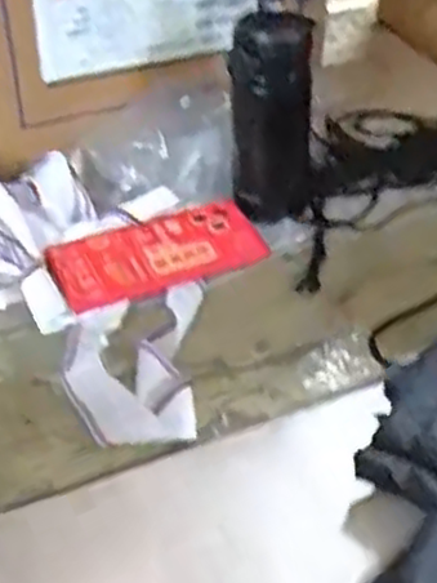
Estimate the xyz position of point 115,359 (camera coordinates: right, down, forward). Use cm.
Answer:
(-7.1, 4.7, 59.8)

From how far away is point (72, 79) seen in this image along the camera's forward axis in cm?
71.1

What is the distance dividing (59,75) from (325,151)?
0.251m

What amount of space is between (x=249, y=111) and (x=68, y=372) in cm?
26.6

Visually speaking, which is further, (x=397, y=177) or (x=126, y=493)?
(x=397, y=177)

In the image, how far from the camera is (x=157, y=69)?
72.8cm

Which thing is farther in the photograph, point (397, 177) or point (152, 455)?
point (397, 177)

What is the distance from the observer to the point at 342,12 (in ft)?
3.448

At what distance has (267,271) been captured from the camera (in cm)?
67.8

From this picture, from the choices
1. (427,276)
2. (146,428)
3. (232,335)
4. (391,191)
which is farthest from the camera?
(391,191)

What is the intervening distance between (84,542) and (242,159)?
37.3 centimetres

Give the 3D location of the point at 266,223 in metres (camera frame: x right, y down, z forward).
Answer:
(0.039, -0.055, 0.720)

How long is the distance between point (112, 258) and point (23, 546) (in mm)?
258

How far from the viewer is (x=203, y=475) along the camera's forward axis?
1.652 feet

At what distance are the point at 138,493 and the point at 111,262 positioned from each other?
0.221m

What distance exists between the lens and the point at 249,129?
0.710 m

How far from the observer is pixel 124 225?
0.702 m

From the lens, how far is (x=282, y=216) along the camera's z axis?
2.389 ft

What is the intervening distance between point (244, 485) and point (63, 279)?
243mm

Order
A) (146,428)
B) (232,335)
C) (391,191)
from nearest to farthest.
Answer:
(146,428) < (232,335) < (391,191)

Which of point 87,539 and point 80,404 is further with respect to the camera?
point 80,404

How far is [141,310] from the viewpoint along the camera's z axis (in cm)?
63.4

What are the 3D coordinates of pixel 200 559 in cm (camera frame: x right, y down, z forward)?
(-1.0, 14.3, 45.9)
